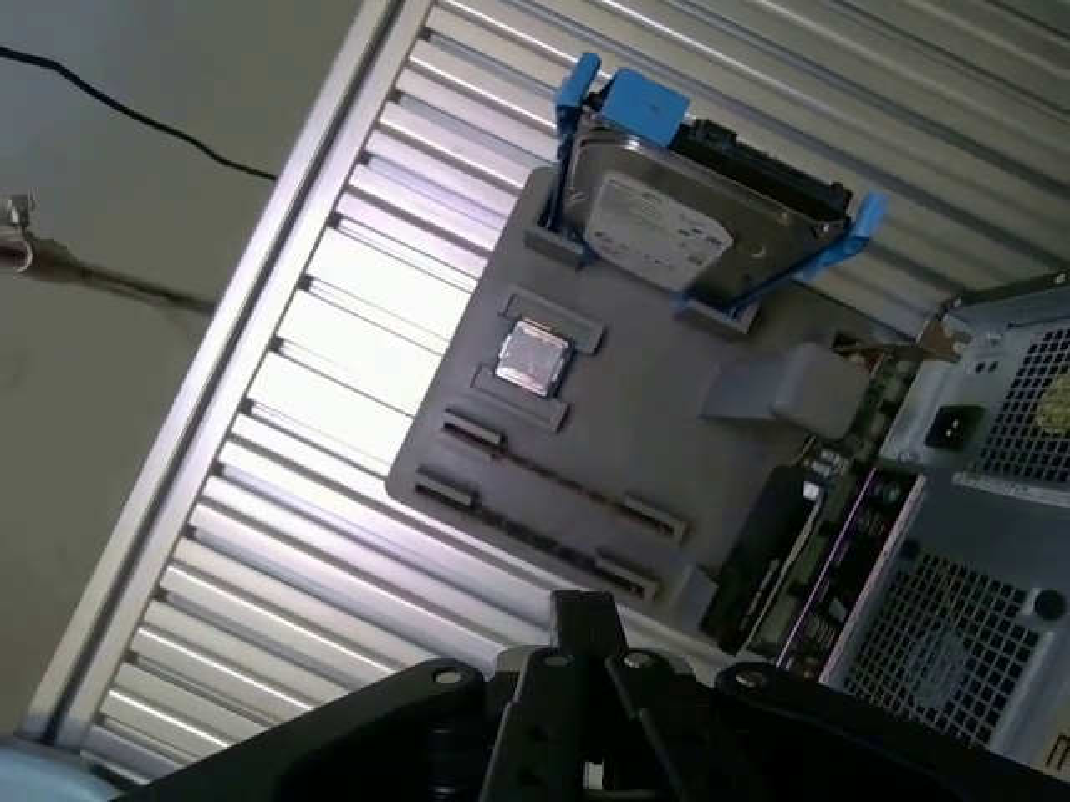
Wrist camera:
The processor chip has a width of four centimetres.
